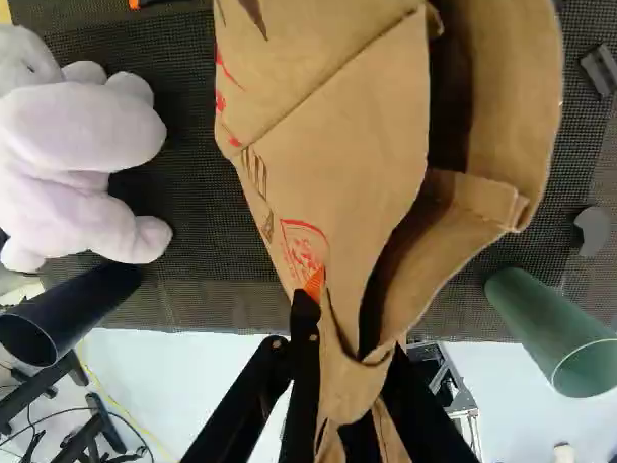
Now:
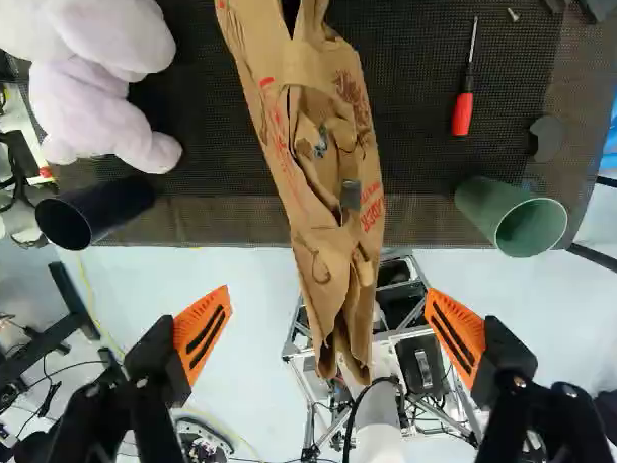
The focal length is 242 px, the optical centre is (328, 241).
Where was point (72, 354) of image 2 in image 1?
[58, 399]
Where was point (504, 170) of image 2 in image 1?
[542, 261]
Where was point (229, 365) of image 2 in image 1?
hidden
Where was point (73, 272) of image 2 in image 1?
hidden
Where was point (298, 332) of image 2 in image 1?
hidden
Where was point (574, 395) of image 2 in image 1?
on the gripper
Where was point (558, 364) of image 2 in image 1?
[580, 417]
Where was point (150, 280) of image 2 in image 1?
hidden
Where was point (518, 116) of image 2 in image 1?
[559, 204]
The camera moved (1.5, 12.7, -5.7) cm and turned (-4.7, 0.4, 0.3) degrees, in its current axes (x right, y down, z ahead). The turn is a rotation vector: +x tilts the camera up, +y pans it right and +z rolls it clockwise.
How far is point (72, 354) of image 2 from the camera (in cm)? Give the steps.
Match in image 1: (58, 399)
Lens distortion: too large to triangulate
Depth by eye ~ 168.3 cm
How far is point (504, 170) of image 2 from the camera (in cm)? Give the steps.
Match in image 1: (542, 261)
Lens distortion: small
With the camera's turn undone = (542, 261) rotated by (4.7, -0.4, -0.3) degrees = (538, 240)
Shift in y = 240 - 170 = 70 px
Pixels from centre = 240 - 241 = -1 px
Depth = (focal length * move down - pixels from centre * move ahead) / shift = (242 * 12.7 - (-1) * (-5.7)) / 70 = (3073.4 - 5.7) / 70 = 3067.7 / 70 = 43.8 cm
